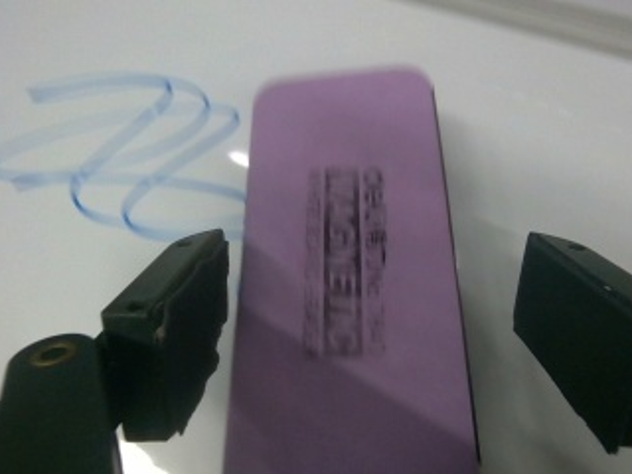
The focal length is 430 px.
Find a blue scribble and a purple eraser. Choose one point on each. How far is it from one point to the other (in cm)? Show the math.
Blue scribble: pixel (103, 170), depth ≈ 15.6 cm
Purple eraser: pixel (352, 399), depth ≈ 9.2 cm
Offset across the image ≈ 10.5 cm
Depth offset = 15.6 − 9.2 = 6.4 cm
Total distance = √(offset across the image² + depth offset²) = √(10.5² + 6.4²) = 12.3 cm
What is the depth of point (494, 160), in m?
0.14
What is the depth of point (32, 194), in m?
0.16
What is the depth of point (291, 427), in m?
0.09
